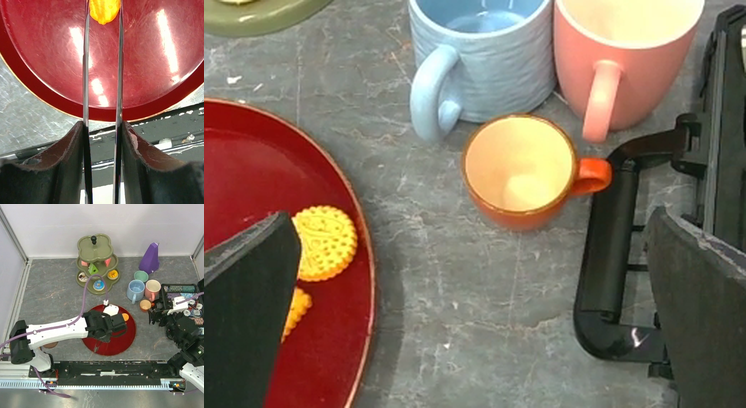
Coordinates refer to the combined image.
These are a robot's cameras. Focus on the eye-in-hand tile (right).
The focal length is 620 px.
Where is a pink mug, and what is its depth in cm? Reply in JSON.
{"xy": [625, 12], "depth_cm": 37.0}
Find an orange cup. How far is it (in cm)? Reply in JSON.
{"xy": [523, 171], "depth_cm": 34.9}
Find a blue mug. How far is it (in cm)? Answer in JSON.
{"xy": [480, 12], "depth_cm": 43.9}
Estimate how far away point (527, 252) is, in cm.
37.8
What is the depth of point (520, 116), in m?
0.363
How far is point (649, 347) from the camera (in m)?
0.309
